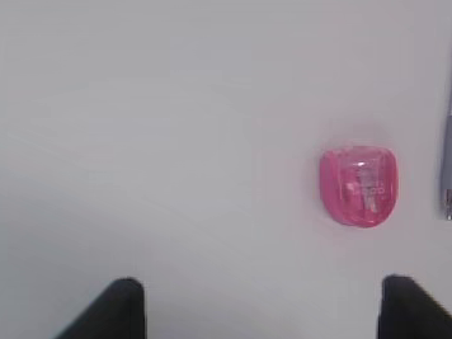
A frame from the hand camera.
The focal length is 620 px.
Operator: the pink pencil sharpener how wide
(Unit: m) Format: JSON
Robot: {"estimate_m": 0.038}
